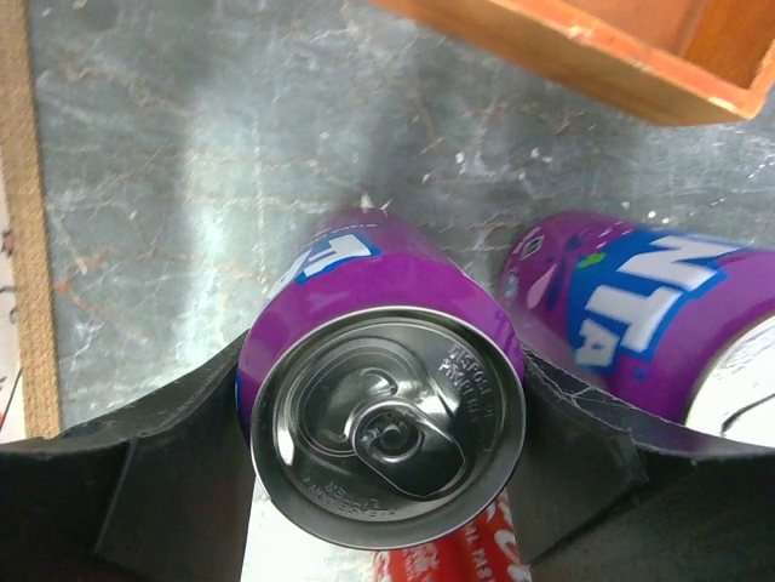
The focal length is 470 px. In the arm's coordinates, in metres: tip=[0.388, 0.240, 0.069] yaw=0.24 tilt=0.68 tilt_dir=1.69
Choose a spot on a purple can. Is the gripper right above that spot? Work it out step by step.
Purple can: at (380, 399)
Spot straight below the gripper: (381, 346)
Gap right in the picture ~ -0.004 m
Gap up in the picture ~ 0.007 m, after correcting for the viewing angle (in raw pixels, the point is below the landing spot)
Picture right, in the arm's axes = (cos(yaw), sin(yaw)) = (cos(0.24), sin(0.24)) = (0.971, 0.238)
Picture up, in the arm's axes = (-sin(yaw), cos(yaw)) = (-0.238, 0.971)
Move = gap right * picture right + gap up * picture up = -0.004 * (0.971, 0.238) + 0.007 * (-0.238, 0.971) = (-0.006, 0.006) m
Goal = tip + move = (0.388, 0.240) + (-0.006, 0.006) = (0.382, 0.246) m
Distance to move = sqrt((-0.006)**2 + 0.006**2) = 0.008 m
Lined up (within 0.02 m)? 0.008 < 0.02, so yes
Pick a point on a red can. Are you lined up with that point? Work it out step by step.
Red can: at (480, 552)
Spot straight below the gripper: (381, 346)
Gap right in the picture ~ 0.031 m
Gap up in the picture ~ -0.069 m
Picture right, in the arm's axes = (cos(yaw), sin(yaw)) = (cos(0.24), sin(0.24)) = (0.971, 0.238)
Picture up, in the arm's axes = (-sin(yaw), cos(yaw)) = (-0.238, 0.971)
Move = gap right * picture right + gap up * picture up = 0.031 * (0.971, 0.238) + (-0.069) * (-0.238, 0.971) = (0.047, -0.060) m
Goal = tip + move = (0.388, 0.240) + (0.047, -0.060) = (0.435, 0.180) m
Distance to move = sqrt(0.047**2 + (-0.060)**2) = 0.076 m
Lined up (within 0.02 m)? 0.076 >= 0.02, so no
